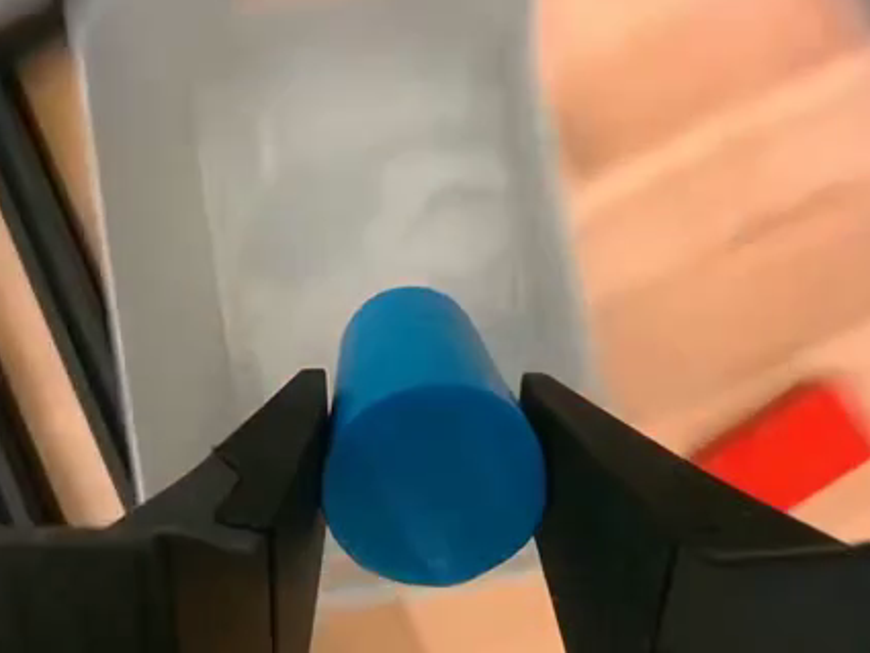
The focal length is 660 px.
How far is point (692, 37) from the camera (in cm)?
26.1
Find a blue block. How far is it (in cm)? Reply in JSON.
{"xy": [422, 437], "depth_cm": 8.3}
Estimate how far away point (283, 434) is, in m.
0.081
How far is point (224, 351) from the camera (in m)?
0.274
